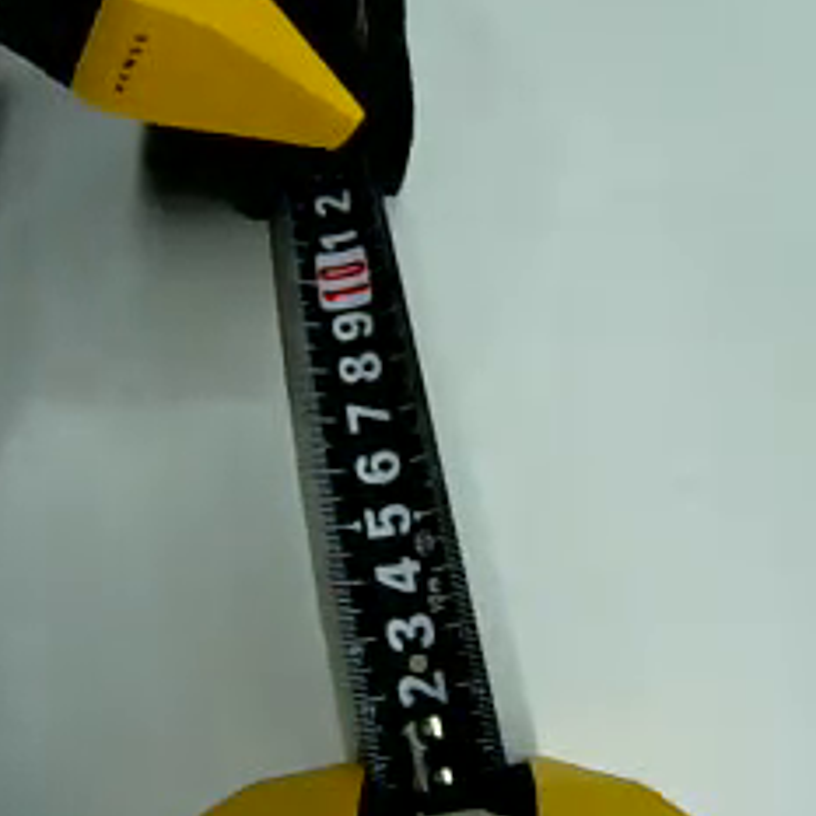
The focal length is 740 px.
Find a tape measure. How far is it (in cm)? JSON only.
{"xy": [386, 544], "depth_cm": 11.8}
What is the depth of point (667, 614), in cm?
13.5
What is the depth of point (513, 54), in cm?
18.3
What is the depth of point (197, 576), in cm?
13.8
